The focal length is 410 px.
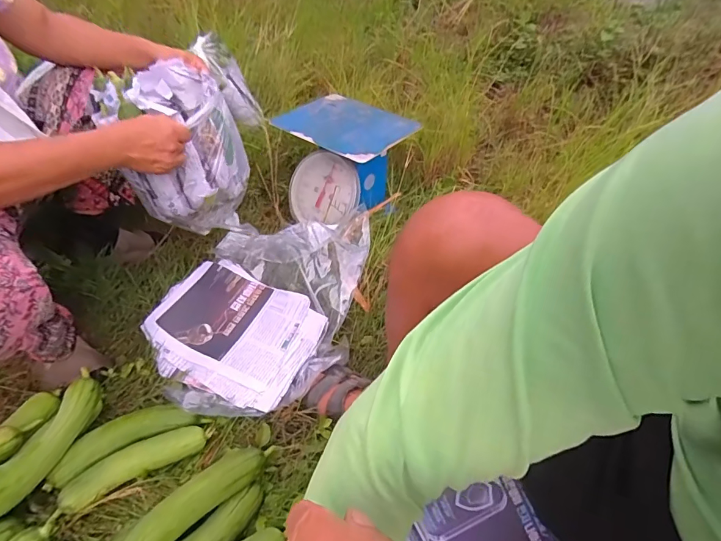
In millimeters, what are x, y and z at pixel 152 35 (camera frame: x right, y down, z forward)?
(-835, -944, 1660)

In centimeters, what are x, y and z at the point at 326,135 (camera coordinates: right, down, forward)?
(-7.7, -30.7, 94.3)

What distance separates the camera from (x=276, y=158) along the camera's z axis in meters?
1.21

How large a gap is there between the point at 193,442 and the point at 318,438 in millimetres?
204

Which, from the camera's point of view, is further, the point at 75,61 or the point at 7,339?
the point at 75,61

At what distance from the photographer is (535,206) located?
3.258 feet

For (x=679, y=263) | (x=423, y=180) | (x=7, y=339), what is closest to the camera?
(x=679, y=263)

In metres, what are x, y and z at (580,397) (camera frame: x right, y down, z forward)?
(0.101, 0.058, 0.189)

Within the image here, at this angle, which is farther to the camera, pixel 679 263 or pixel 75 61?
pixel 75 61

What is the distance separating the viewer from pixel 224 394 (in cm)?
74.0

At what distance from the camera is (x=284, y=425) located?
72.1 cm

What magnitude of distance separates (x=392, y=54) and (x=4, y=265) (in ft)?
5.38

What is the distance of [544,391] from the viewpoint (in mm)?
192

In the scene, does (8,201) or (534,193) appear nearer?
(8,201)

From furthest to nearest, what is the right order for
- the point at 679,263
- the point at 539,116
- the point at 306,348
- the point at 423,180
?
the point at 539,116
the point at 423,180
the point at 306,348
the point at 679,263

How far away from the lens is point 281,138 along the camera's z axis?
1.21 m

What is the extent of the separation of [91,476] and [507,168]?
1.15 meters

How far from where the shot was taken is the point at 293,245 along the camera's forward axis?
0.91m

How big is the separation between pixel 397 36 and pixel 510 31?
52.4 centimetres

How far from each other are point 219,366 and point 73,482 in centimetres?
26.6

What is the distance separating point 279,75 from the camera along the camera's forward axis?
1.54 meters

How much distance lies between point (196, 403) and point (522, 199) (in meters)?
0.85

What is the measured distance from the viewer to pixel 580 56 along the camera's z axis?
1523 millimetres
